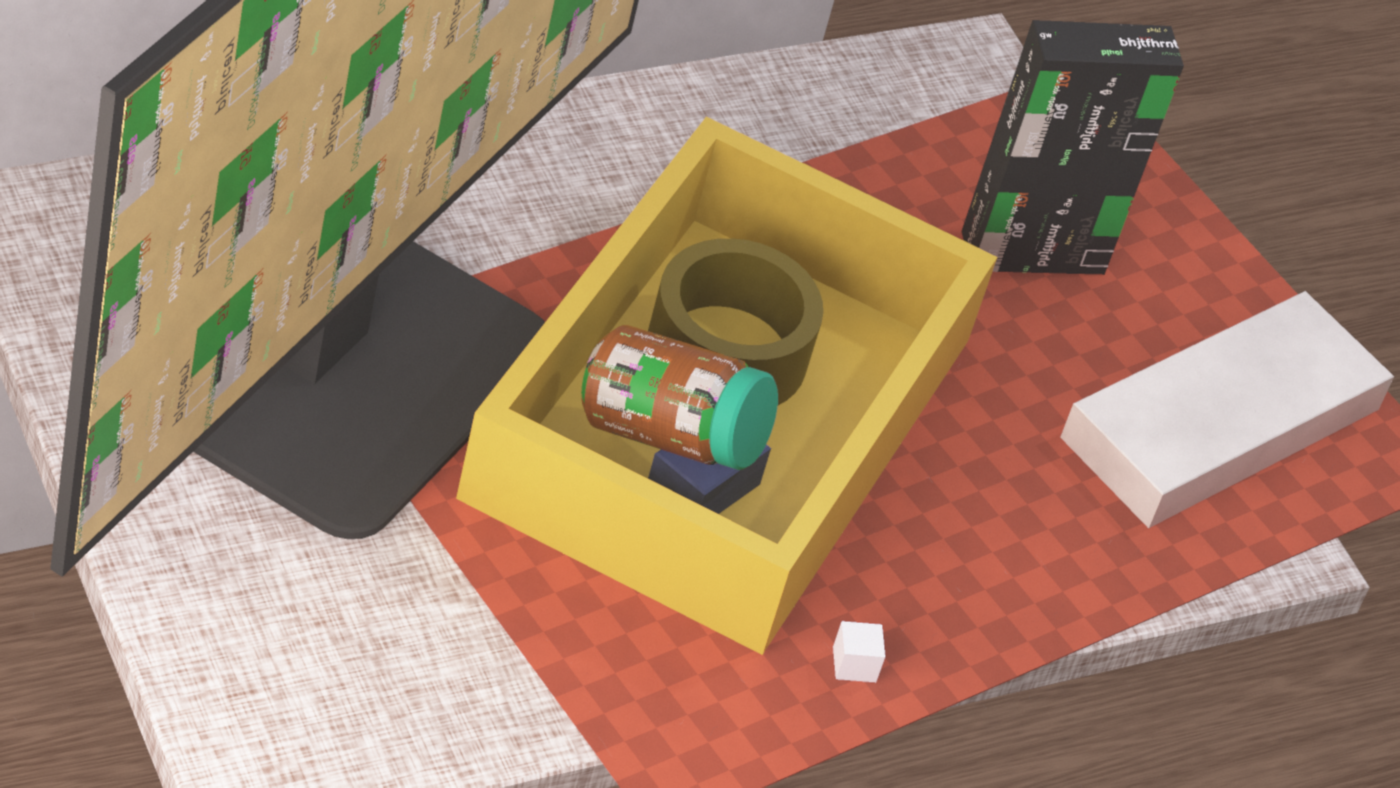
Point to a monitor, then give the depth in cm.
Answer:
[302,250], 214.0 cm

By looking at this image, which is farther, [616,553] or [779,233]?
[779,233]

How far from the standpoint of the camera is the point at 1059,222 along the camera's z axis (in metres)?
2.46

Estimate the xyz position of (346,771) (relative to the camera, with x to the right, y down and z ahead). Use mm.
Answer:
(-191, 204, 2132)

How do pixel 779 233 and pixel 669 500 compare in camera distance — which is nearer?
pixel 669 500

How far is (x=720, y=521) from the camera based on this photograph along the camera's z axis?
2.20 metres

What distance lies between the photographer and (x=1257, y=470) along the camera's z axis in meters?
2.41

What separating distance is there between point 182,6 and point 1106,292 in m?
0.65

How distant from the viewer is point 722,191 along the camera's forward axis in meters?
2.44

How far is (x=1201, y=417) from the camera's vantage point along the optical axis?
7.833ft

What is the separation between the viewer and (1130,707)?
311.9 cm

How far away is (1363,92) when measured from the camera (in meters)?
3.68

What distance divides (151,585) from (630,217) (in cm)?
37.3

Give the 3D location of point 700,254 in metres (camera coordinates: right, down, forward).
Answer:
(0.000, -0.084, 2.374)

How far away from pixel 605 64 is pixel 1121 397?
626mm

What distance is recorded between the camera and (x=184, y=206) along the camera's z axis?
1.96 metres

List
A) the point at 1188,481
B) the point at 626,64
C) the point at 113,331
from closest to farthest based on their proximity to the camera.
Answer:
1. the point at 113,331
2. the point at 1188,481
3. the point at 626,64

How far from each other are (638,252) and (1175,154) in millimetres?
1309
